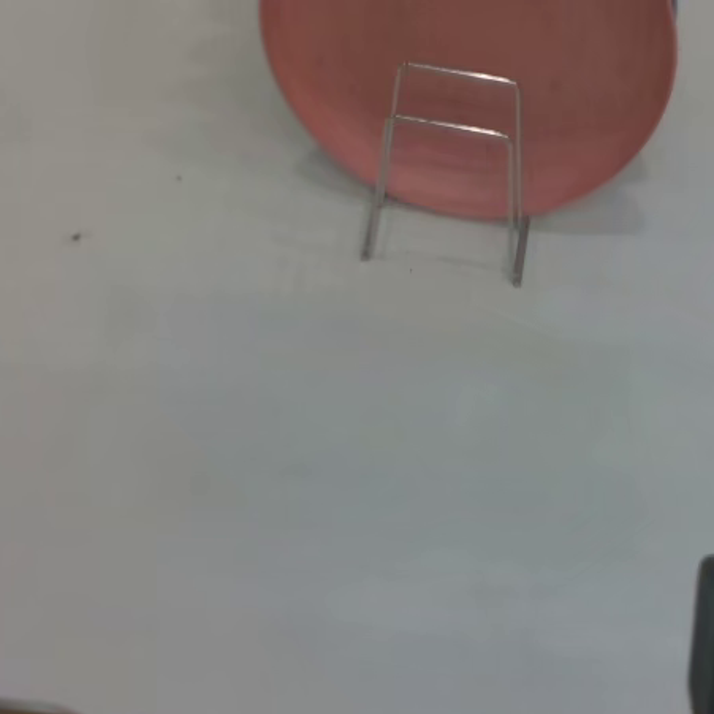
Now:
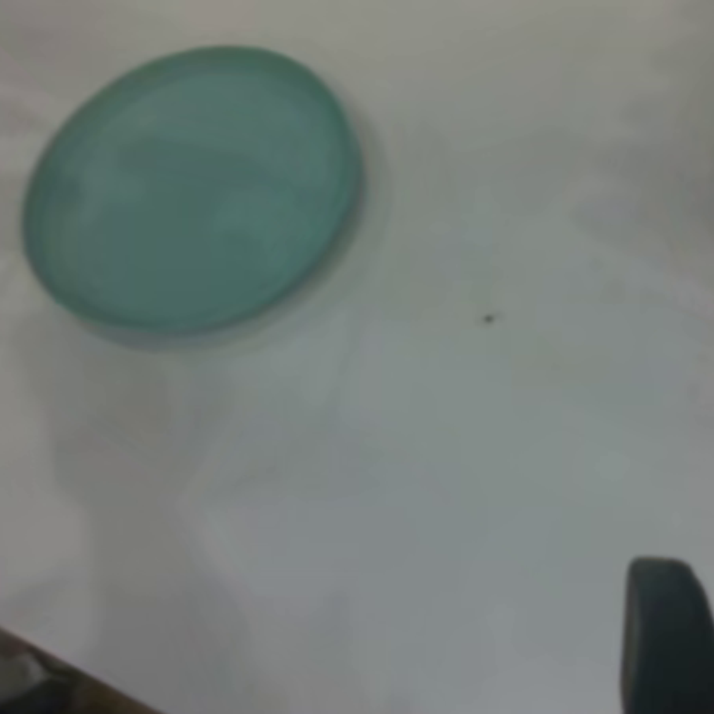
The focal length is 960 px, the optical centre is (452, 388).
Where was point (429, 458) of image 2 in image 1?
[36, 365]
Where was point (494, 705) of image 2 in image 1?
[139, 562]
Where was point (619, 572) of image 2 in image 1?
[242, 423]
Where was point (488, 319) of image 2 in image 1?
[75, 237]
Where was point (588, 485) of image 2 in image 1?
[201, 359]
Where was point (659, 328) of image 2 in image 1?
[244, 221]
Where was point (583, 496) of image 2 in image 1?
[198, 369]
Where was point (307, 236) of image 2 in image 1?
out of view
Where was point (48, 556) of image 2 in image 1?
out of view
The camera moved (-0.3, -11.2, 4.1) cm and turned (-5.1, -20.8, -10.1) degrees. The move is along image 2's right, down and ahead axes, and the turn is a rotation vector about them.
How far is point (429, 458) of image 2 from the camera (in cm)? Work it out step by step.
In image 1: (36, 365)
Lens distortion: small
Corrected for the turn = (36, 365) rotated by (5.1, 20.8, 10.1) degrees = (421, 246)
Parallax in y = 246 - 458 = -212 px
Pixels from centre = 246 - 388 = -142 px
Depth = (focal length * move down - pixels from centre * move ahead) / parallax = (960 * (-11.2) - (-142) * 4.1) / (-212) = (-10752 - (-582.2)) / (-212) = -10169.8 / (-212) = 48.0 cm
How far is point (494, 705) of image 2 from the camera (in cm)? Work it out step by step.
In image 1: (139, 562)
Lens distortion: small
Corrected for the turn = (139, 562) rotated by (5.1, 20.8, 10.1) degrees = (481, 444)
Parallax in y = 444 - 705 = -261 px
Pixels from centre = 444 - 388 = 56 px
Depth = (focal length * move down - pixels from centre * move ahead) / parallax = (960 * (-11.2) - 56 * 4.1) / (-261) = (-10752 - 229.6) / (-261) = -10981.6 / (-261) = 42.1 cm
